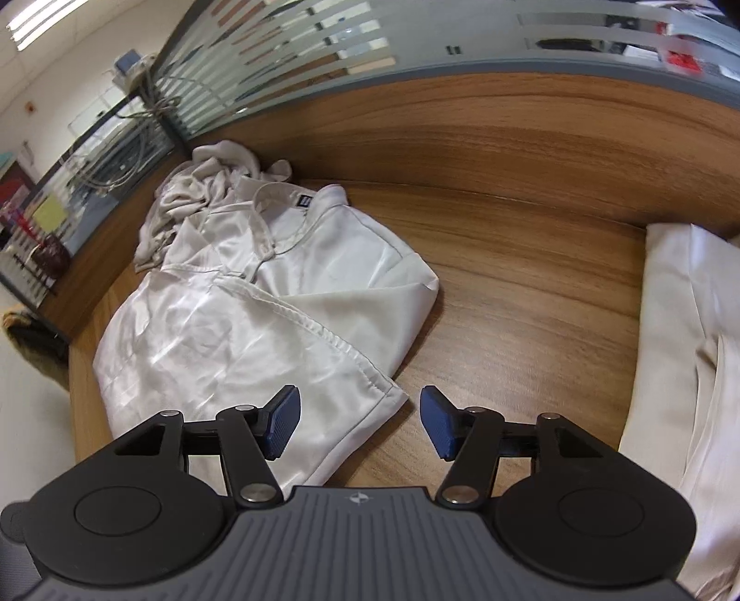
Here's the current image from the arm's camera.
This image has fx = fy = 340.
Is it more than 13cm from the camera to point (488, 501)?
no
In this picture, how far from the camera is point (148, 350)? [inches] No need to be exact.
around 16in
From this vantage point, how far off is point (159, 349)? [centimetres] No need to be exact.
around 40cm
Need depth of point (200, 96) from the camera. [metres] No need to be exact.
around 0.53m
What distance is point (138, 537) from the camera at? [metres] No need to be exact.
around 0.04m
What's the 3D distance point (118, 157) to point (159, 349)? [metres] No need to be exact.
around 0.64m
